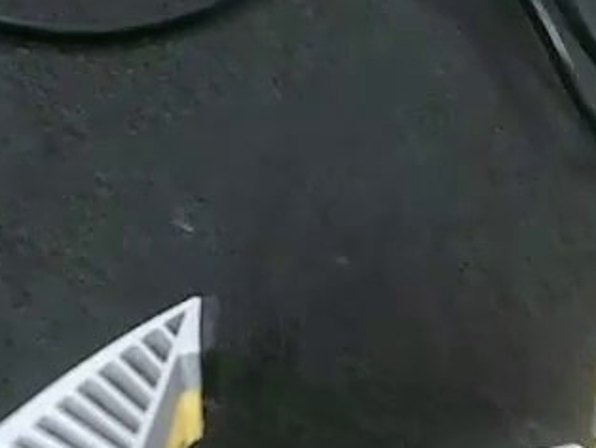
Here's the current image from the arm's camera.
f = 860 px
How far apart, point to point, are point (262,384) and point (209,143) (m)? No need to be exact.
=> Roughly 0.06m.
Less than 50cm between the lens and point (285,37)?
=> Yes.
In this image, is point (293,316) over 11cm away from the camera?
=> Yes.
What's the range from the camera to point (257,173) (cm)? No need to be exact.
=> Roughly 22cm.
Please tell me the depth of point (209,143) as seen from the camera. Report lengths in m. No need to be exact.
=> Roughly 0.21m.
